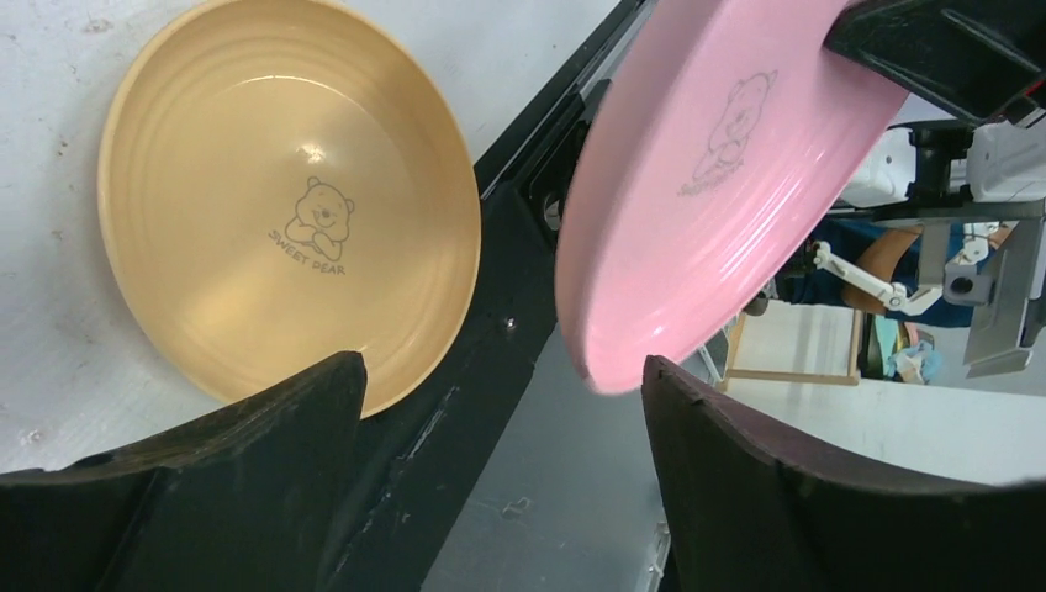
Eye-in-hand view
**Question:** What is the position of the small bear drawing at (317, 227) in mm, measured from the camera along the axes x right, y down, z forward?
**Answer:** [-103, -38, 271]

